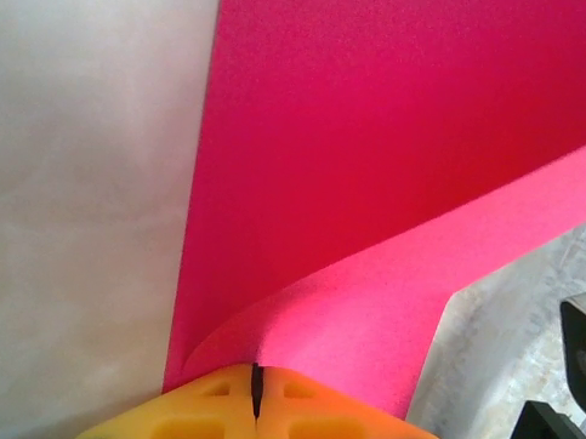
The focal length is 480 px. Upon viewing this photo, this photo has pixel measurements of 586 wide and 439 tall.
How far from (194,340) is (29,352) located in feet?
0.088

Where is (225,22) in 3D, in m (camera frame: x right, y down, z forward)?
(-0.009, -0.027, 0.065)

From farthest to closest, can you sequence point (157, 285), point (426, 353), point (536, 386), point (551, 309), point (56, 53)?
point (536, 386)
point (551, 309)
point (426, 353)
point (157, 285)
point (56, 53)

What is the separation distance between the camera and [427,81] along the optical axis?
0.287 ft

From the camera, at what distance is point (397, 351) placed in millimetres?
138

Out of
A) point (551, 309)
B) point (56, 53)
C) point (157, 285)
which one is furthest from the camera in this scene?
point (551, 309)

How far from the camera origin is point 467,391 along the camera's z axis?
20.3 centimetres

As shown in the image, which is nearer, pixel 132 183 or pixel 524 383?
pixel 132 183

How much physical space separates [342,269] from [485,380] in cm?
15.8

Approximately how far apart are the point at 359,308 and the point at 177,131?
0.065 meters

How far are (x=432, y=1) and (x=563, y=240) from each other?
0.183m

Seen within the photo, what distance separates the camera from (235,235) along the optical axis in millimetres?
78

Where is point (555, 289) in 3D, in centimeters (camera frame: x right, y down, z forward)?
(13.1, 3.5, 25.0)

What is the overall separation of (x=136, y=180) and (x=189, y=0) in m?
0.024

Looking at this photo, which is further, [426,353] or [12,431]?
[426,353]

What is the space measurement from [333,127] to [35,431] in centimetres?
6.5

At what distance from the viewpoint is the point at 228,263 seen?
0.079 metres

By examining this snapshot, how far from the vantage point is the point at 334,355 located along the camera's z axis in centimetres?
11.6

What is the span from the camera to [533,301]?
0.747ft

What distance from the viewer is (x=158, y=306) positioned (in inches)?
2.86

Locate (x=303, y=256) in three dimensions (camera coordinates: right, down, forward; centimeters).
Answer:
(0.2, 0.7, 8.5)

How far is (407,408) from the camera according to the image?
16.0 centimetres

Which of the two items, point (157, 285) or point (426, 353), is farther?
point (426, 353)
